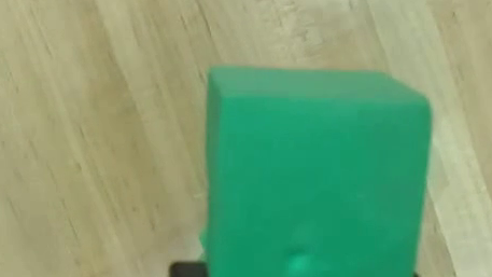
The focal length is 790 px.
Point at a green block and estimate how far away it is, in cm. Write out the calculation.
Position in the image: (320, 134)
Opposite edges: (209, 268), (412, 275)
Size in the image = √((412 − 209)² + (275 − 268)²) = 203 px
True size ≈ 3.7 cm
Depth = focal length × true size / size in the image = 790 × 3.7 / 203 = 14.4 cm
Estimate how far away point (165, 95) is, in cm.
43.2
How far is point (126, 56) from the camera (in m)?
0.431
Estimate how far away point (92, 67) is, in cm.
43.9
